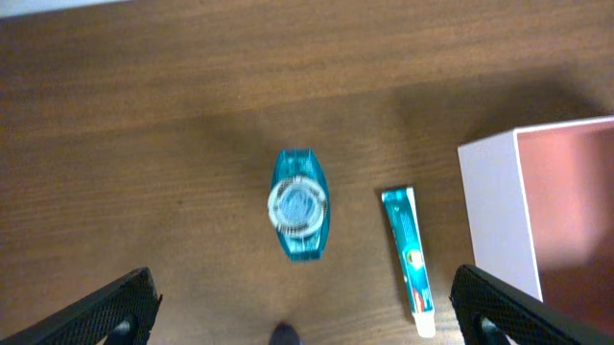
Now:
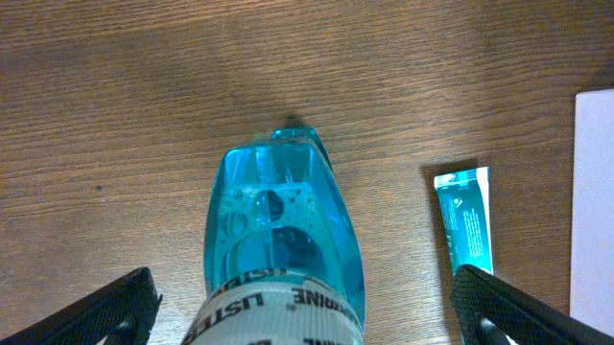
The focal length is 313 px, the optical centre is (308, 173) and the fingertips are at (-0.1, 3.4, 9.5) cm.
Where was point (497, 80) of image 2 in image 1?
[413, 140]
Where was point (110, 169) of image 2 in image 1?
[189, 191]
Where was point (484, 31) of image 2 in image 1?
[403, 114]
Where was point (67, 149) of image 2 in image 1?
[164, 178]
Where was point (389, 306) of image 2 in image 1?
[361, 283]
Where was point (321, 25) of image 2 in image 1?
[314, 111]
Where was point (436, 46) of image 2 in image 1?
[377, 122]
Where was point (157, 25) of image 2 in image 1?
[225, 111]
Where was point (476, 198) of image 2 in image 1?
[407, 207]
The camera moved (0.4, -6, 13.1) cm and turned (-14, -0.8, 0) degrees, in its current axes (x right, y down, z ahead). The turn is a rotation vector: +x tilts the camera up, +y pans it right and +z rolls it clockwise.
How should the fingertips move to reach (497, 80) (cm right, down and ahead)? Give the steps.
Match in image 1: (413, 140)
Lens distortion: small
With the camera's turn undone = (413, 140) rotated by (14, 0.8, 0) degrees = (424, 59)
Shift in x = 424 − 497 = -73 px
Pixels from centre = 424 − 308 = 116 px
Depth = (focal length × move right − pixels from centre × move ahead) / shift = (313 × 0.4 − 116 × 13.1) / (-73) = (125.2 − 1519.6) / (-73) = -1394.4 / (-73) = 19.1 cm
Right of the camera ≈ 11.7 cm
Down from the camera ≈ -5.8 cm
Offset = (right, down, depth) − fingertips = (11.7, -5.8, 19.1) − (-0.1, 3.4, 9.5) = (11.8, -9.2, 9.6) cm
Is that point where the fingertips would close? no
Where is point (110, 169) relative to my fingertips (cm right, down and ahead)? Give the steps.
Match in image 1: (189, 191)
Lens distortion: small
With the camera's turn undone = (189, 191) rotated by (14, 0.8, 0) degrees = (192, 114)
Shift in x = 192 − 110 = 82 px
Pixels from centre = 192 − 308 = -116 px
Depth = (focal length × move right − pixels from centre × move ahead) / shift = (313 × 0.4 − (-116) × 13.1) / 82 = (125.2 − (-1519.6)) / 82 = 1644.8 / 82 = 20.1 cm
Right of the camera ≈ -12.9 cm
Down from the camera ≈ -0.3 cm
Offset = (right, down, depth) − fingertips = (-12.9, -0.3, 20.1) − (-0.1, 3.4, 9.5) = (-12.8, -3.7, 10.6) cm
Is that point where the fingertips would close? no
